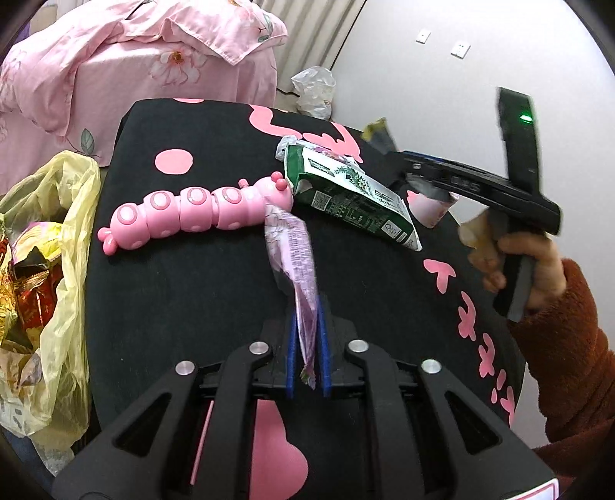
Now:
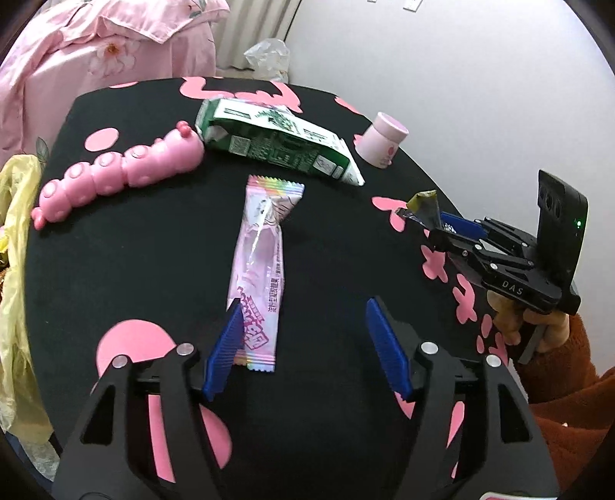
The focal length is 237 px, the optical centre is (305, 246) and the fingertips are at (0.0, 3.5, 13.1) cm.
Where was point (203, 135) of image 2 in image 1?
[294, 189]
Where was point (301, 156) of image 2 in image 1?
[372, 218]
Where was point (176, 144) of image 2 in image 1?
[270, 195]
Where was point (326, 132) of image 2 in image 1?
[391, 193]
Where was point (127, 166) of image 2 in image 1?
[218, 208]
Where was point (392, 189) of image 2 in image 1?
[440, 252]
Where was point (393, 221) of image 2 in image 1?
[438, 284]
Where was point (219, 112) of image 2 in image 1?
[306, 165]
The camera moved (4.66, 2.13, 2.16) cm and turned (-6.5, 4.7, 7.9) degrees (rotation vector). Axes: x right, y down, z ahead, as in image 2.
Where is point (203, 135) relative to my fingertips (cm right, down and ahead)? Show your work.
Match in image 1: (294, 189)
Lens distortion: too large to triangulate
Depth ≈ 16.1 cm
Right of the camera ≈ -8.1 cm
Down from the camera ≈ -8.8 cm
Offset = (right, down, depth) - fingertips = (-8.1, -8.8, 16.1) - (0.0, 3.5, 13.1) = (-8.1, -12.3, 3.0) cm
Would the fingertips close on that exact spot? no
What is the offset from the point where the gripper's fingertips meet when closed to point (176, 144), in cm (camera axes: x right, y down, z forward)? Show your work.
Match in image 1: (270, 195)
Lens distortion: too large to triangulate
Depth ≈ 13.7 cm
Right of the camera ≈ -9.0 cm
Down from the camera ≈ -7.1 cm
Offset = (right, down, depth) - fingertips = (-9.0, -7.1, 13.7) - (0.0, 3.5, 13.1) = (-9.0, -10.6, 0.6) cm
Would the fingertips close on that exact spot? no
